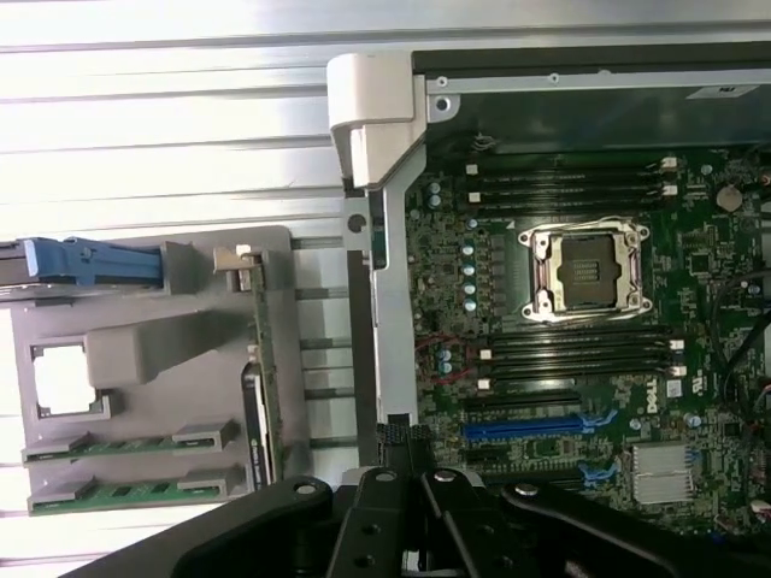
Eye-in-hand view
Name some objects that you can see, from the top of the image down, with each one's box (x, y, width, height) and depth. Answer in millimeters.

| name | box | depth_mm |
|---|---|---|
| open computer chassis | [328, 43, 443, 496] | 355 |
| green motherboard | [406, 149, 359, 384] | 352 |

